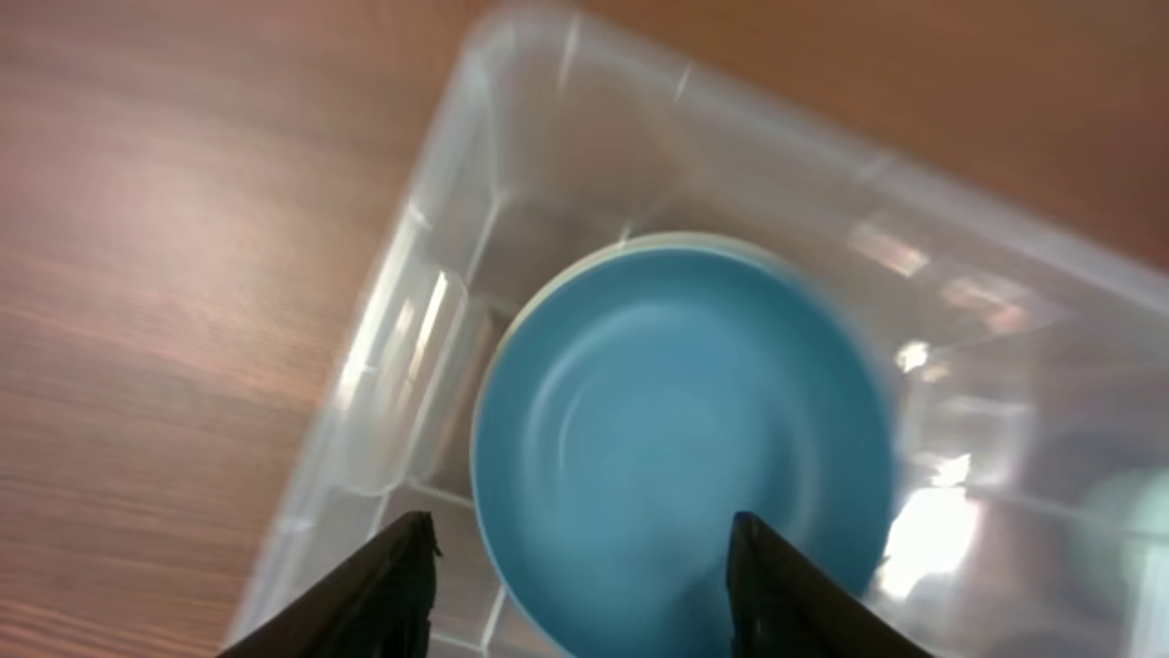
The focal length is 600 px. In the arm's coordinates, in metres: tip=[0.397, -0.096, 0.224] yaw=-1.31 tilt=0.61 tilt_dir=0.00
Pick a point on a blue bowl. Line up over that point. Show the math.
Blue bowl: at (684, 408)
Where the gripper would land: (511, 453)
Gap right in the image ≈ 0.095 m
Gap up in the image ≈ 0.023 m
Image right, in the arm's axes = (cos(yaw), sin(yaw)) = (cos(-1.31), sin(-1.31)) = (0.258, -0.966)
Image up, in the arm's axes = (-sin(yaw), cos(yaw)) = (0.966, 0.258)
Move = gap right × image right + gap up × image up = 0.095 × (0.258, -0.966) + 0.023 × (0.966, 0.258) = (0.047, -0.086) m
New position = tip + move = (0.397, -0.096) + (0.047, -0.086) = (0.444, -0.182) m
Distance to move = √(0.047² + (-0.086)²) = 0.098 m
Lined up before moving (within 0.02 m)? 0.098 ≥ 0.02, so no
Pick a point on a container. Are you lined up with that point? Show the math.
Container: at (603, 145)
Where the gripper would land: (511, 453)
Gap right in the image ≈ 0.035 m
Gap up in the image ≈ 0.138 m
Image right, in the arm's axes = (cos(yaw), sin(yaw)) = (cos(-1.31), sin(-1.31)) = (0.258, -0.966)
Image up, in the arm's axes = (-sin(yaw), cos(yaw)) = (0.966, 0.258)
Move = gap right × image right + gap up × image up = 0.035 × (0.258, -0.966) + 0.138 × (0.966, 0.258) = (0.142, 0.002) m
New position = tip + move = (0.397, -0.096) + (0.142, 0.002) = (0.539, -0.094) m
Distance to move = √(0.142² + 0.002²) = 0.142 m
Lined up (within 0.02 m)? 0.142 ≥ 0.02, so no
